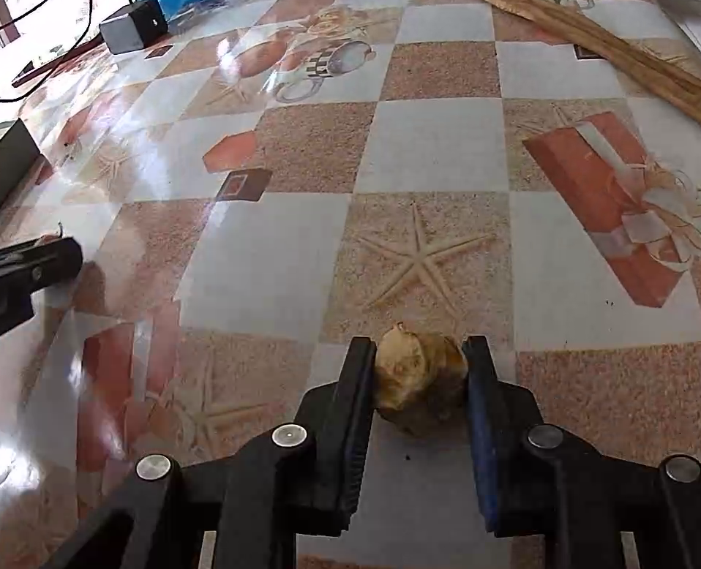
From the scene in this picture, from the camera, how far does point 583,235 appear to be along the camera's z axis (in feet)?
0.459

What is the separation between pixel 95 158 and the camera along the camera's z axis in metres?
0.249

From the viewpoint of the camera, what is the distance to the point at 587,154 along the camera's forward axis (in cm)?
16.0

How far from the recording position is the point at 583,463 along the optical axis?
0.210ft

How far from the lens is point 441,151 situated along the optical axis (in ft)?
0.588

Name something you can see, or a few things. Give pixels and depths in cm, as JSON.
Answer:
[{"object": "long wooden stick", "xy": [620, 57], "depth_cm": 17.9}, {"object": "lumpy yellowish fruit", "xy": [419, 386], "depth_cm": 9.6}]

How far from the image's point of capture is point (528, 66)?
20.5 centimetres

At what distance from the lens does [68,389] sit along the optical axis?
0.153m

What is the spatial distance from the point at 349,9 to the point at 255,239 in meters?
0.222

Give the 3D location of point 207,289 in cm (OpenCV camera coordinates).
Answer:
(-5.4, 0.3, 16.5)

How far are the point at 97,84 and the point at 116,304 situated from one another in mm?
275

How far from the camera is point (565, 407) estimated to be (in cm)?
11.1

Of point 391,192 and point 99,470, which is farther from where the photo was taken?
point 391,192

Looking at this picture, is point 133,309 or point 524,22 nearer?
point 133,309

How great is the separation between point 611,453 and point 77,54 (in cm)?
61.1

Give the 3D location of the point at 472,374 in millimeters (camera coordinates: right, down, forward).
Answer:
(27, 21, 99)

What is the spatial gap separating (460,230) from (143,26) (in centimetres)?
37.3

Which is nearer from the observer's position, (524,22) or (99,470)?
(99,470)
